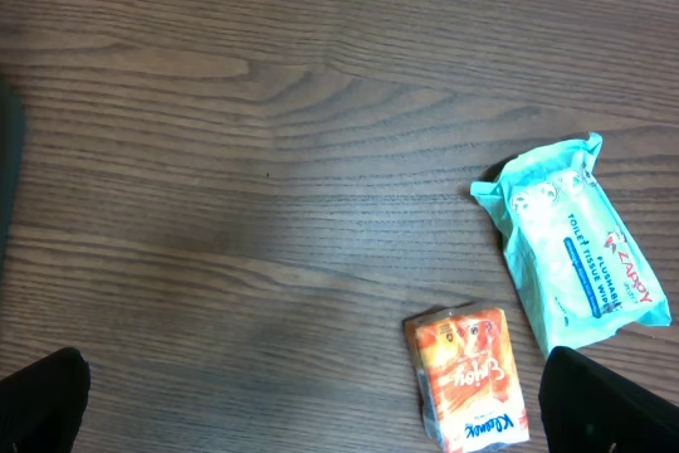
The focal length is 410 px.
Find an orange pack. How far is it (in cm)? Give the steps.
Pixel: (469, 376)
Opposite edges: (421, 390), (516, 370)
Size in the image = √((516 - 421)² + (390 - 370)²) = 97 px
True size ≈ 5.2 cm
Depth = focal length · true size / size in the image = 410 · 5.2 / 97 = 22.0 cm
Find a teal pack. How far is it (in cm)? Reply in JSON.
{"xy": [575, 246], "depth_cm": 22.6}
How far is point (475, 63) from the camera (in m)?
0.257
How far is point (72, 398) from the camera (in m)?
0.086
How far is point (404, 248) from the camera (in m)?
0.253
